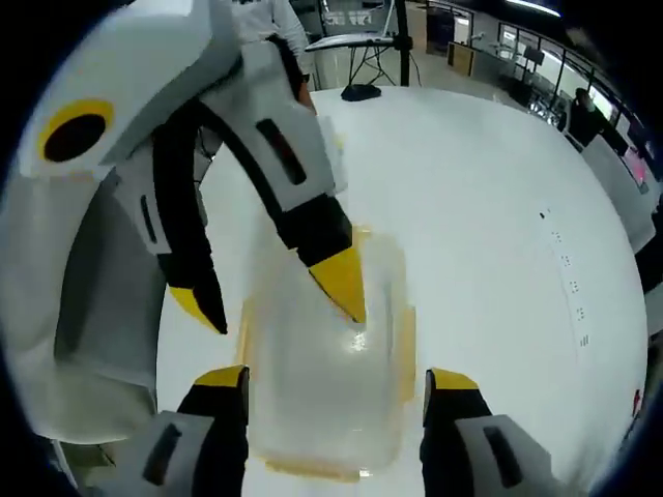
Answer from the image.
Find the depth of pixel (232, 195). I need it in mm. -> 318 millimeters
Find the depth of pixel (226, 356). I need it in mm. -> 207 millimeters
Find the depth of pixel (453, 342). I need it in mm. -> 184 millimeters
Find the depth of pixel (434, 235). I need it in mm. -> 237 millimeters
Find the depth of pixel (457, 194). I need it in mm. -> 260 millimeters
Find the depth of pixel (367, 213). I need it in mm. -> 262 millimeters
